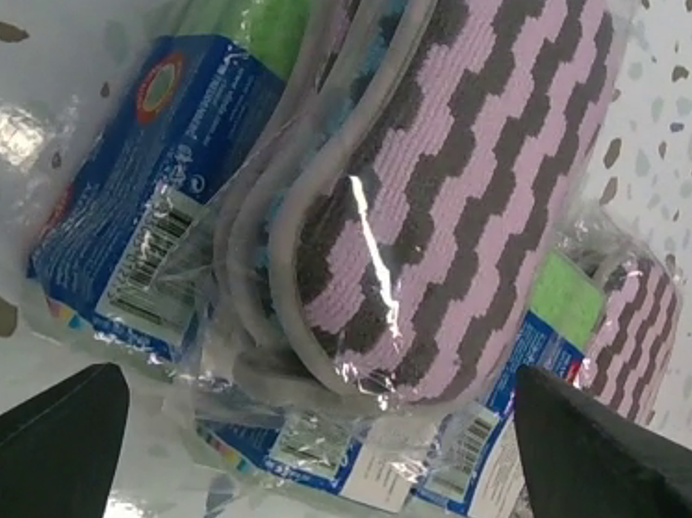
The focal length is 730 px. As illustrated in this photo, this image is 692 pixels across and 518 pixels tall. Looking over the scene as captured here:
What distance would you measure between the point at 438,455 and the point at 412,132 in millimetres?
155

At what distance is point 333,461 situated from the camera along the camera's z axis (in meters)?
0.252

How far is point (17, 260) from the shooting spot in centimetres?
24.1

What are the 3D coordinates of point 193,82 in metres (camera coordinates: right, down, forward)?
(-0.043, -0.050, 0.207)

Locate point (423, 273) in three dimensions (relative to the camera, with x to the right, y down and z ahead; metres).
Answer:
(0.020, 0.004, 0.188)

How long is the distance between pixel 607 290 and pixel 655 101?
15.5 centimetres

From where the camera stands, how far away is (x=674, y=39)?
444 mm

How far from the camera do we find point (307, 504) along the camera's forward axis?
33.3 cm

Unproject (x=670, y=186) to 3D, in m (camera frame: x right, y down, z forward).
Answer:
(0.213, -0.047, 0.470)

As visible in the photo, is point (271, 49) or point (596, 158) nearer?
point (271, 49)

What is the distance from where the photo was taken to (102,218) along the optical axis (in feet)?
0.695

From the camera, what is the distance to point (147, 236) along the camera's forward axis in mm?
202

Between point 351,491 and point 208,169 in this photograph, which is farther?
point 351,491

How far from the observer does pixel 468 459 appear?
0.988 feet

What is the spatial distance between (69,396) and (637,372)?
13.03 inches

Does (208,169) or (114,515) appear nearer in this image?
(208,169)

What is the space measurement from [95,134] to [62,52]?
0.093 ft

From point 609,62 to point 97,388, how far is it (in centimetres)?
17.7

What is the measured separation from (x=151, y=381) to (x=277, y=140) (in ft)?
0.429

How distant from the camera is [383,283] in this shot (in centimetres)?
18.1

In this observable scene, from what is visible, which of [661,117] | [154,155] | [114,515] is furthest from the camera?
[661,117]

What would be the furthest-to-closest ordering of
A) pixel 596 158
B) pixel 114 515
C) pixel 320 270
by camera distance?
pixel 596 158 > pixel 114 515 > pixel 320 270

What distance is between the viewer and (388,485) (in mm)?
272
